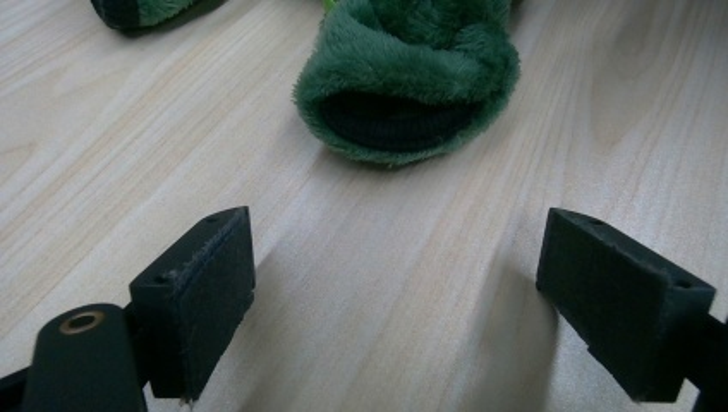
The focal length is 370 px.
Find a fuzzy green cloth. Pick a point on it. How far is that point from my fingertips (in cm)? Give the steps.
Where the fingertips would meet: pixel (395, 230), depth ≈ 11.4 cm
Fuzzy green cloth: pixel (407, 79), depth ≈ 10.3 cm
Forward = object depth - fingertip depth = 10.3 - 11.4 = -1.1 cm
Right of the fingertips ≈ 0.2 cm
Down from the fingertips ≈ -4.2 cm
Distance = √(forward² + right² + down²) = √((-1.1)² + 0.2² + (-4.2)²) = 4.3 cm
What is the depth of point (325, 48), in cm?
10.2
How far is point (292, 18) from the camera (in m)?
0.157
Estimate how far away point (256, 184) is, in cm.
11.8
